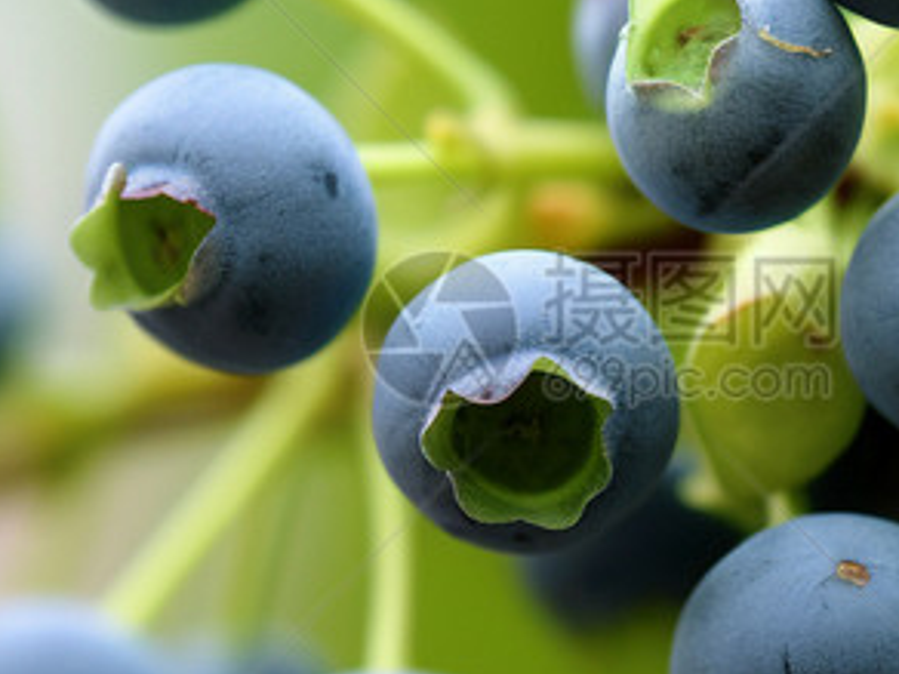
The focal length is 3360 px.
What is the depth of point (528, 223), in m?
0.154
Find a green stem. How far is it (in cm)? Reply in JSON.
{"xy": [223, 490], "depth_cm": 17.0}
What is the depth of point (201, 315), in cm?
13.6
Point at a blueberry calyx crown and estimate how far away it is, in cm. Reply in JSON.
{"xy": [521, 447], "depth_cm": 13.2}
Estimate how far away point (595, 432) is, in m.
0.130
